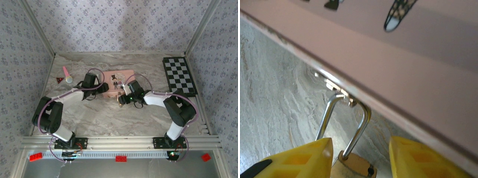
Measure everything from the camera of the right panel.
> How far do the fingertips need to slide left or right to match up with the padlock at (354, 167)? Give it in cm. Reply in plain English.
The TCP must translate sideways to align with the padlock at (354, 167), by 0.4 cm left.
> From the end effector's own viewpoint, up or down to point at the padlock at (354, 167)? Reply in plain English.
For the jaws to point directly at the padlock at (354, 167), the camera frame direction is down.
